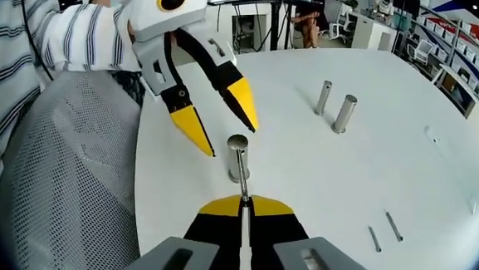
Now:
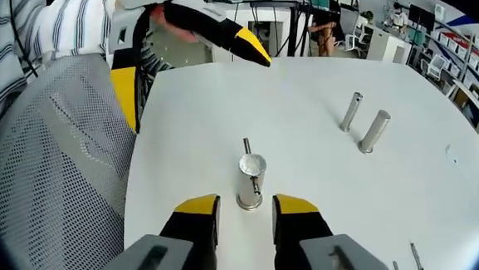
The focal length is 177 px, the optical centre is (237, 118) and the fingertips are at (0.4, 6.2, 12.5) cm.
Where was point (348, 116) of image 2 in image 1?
[321, 102]
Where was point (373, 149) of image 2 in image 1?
[345, 130]
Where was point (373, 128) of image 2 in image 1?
[343, 111]
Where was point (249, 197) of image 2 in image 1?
[237, 171]
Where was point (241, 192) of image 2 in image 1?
[232, 167]
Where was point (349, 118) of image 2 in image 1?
[322, 103]
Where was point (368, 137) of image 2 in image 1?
[339, 119]
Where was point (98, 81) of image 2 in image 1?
[105, 91]
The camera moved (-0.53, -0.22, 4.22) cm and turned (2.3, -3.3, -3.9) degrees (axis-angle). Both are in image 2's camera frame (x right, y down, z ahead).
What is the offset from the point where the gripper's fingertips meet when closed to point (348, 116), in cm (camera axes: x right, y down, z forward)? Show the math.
Same point in image 1: (321, 102)
Lens distortion: too large to triangulate
Depth ≈ 21.9 cm
Right of the camera ≈ 16.1 cm
Down from the camera ≈ -0.3 cm
From the fingertips = (right, down, depth) - fingertips = (16.1, -0.3, 21.9) - (0.4, 6.2, 12.5) = (15.7, -6.5, 9.4) cm
Is that point where the fingertips would close? no
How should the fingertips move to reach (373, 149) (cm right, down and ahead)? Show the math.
Same point in image 1: (345, 130)
Lens distortion: too large to triangulate
Depth ≈ 20.0 cm
Right of the camera ≈ 20.0 cm
Down from the camera ≈ 4.6 cm
From the fingertips = (right, down, depth) - fingertips = (20.0, 4.6, 20.0) - (0.4, 6.2, 12.5) = (19.6, -1.6, 7.5) cm
Is that point where the fingertips would close? no
